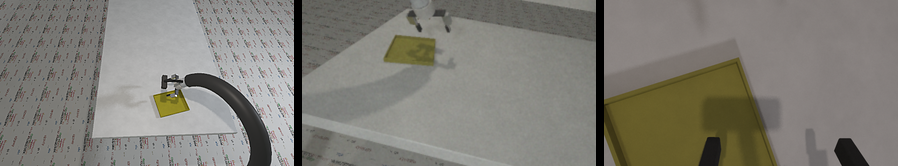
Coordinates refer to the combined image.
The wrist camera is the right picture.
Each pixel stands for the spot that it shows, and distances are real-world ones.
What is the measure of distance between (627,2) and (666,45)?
58 mm

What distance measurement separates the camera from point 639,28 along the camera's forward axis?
0.171 metres

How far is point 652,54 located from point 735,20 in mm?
99

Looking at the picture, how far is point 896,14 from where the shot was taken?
249 millimetres

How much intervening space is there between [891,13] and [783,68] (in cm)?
19.8

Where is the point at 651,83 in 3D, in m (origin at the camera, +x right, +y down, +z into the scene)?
(-0.105, 0.001, 0.171)

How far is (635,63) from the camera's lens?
0.554 ft

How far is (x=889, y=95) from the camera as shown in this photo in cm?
23.7

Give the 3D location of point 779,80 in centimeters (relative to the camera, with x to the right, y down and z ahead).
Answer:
(3.6, -0.3, 20.2)

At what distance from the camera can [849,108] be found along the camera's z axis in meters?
0.221

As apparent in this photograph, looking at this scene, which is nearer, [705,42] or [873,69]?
[705,42]

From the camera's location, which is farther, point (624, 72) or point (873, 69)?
point (873, 69)

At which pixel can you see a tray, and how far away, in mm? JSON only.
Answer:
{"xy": [688, 120], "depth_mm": 174}

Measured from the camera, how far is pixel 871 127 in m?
0.227

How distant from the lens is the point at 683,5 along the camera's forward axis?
182 millimetres

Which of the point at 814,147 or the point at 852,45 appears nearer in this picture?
the point at 814,147

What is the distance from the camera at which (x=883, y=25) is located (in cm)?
24.2

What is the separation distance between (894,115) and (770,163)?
198 millimetres
